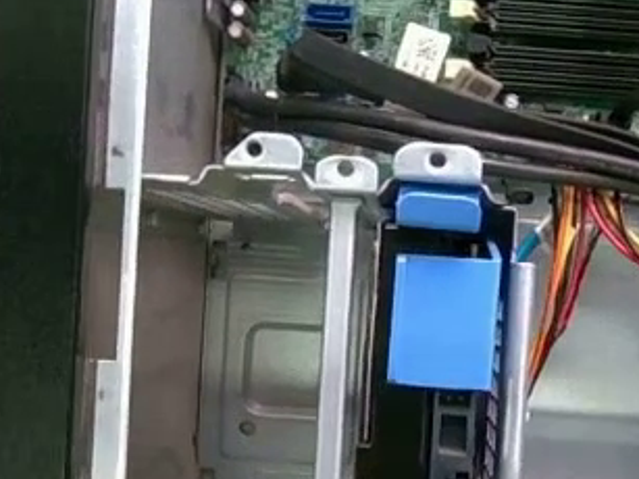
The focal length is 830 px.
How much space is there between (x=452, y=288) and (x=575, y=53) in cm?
16.5

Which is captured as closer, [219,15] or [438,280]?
[438,280]

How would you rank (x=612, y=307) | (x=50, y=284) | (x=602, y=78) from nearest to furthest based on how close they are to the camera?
(x=50, y=284) → (x=602, y=78) → (x=612, y=307)

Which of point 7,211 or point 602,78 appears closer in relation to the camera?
point 7,211

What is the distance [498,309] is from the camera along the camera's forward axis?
0.163 metres

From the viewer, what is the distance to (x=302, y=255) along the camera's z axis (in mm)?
319

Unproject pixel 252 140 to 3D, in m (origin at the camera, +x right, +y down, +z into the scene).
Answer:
(-0.013, -0.019, 0.167)

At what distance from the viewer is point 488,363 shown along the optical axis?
0.159 meters

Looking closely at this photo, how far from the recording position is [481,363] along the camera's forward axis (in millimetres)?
159

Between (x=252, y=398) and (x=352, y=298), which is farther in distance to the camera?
(x=252, y=398)

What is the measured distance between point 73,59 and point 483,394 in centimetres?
10.0

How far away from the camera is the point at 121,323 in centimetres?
15.8

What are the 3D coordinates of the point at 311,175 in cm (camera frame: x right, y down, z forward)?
(-0.1, -1.3, 17.2)

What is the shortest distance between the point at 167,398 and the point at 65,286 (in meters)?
0.124

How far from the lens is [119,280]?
161mm

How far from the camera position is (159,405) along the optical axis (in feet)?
0.844

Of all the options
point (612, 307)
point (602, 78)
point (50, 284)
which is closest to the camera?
point (50, 284)

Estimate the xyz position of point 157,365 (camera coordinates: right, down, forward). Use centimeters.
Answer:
(-4.9, 3.9, 25.5)

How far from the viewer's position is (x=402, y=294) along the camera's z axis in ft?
0.528

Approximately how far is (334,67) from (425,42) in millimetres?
28

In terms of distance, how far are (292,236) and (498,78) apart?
3.80 inches

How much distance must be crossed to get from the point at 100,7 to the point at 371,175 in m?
0.057

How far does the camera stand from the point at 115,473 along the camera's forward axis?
157 millimetres
